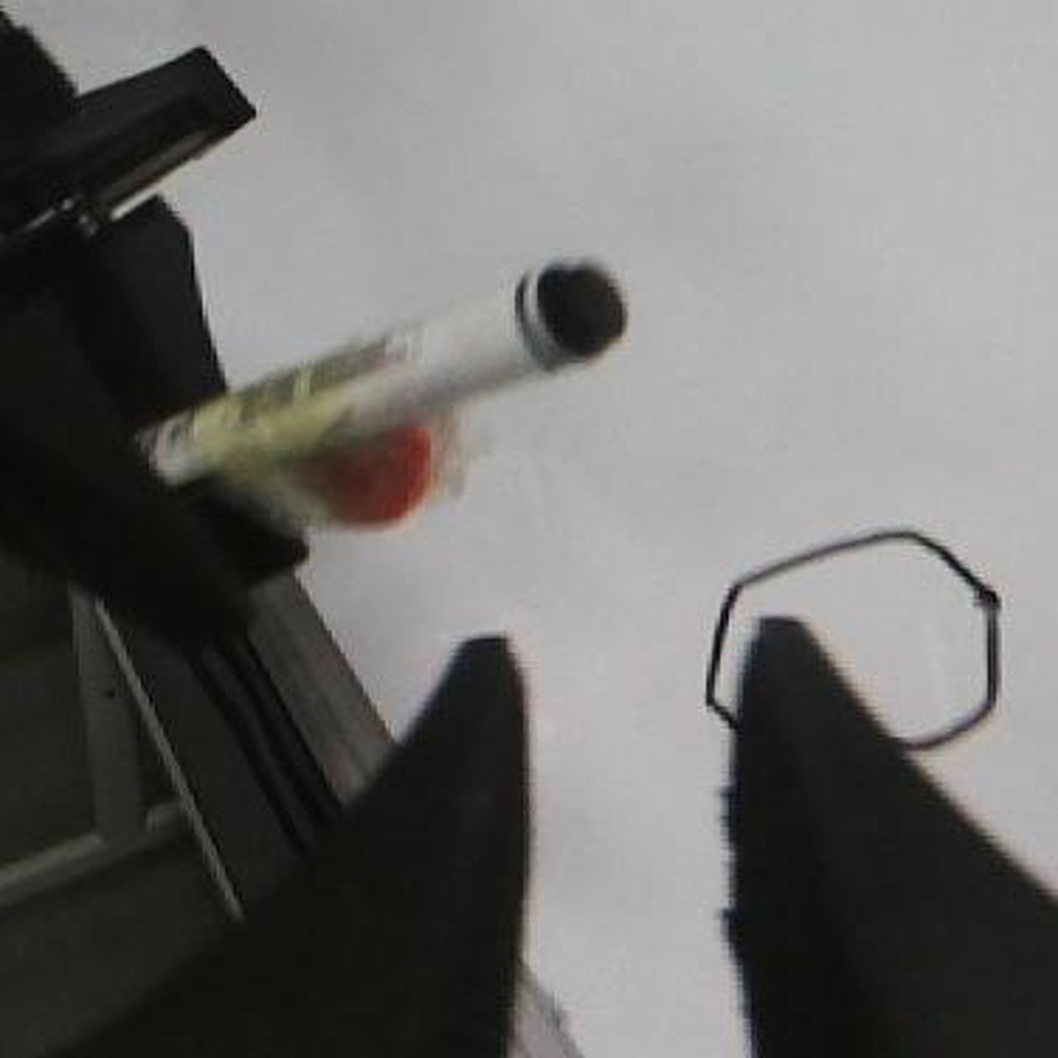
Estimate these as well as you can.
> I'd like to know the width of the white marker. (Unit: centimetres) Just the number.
1.5
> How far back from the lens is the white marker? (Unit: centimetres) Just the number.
21.5
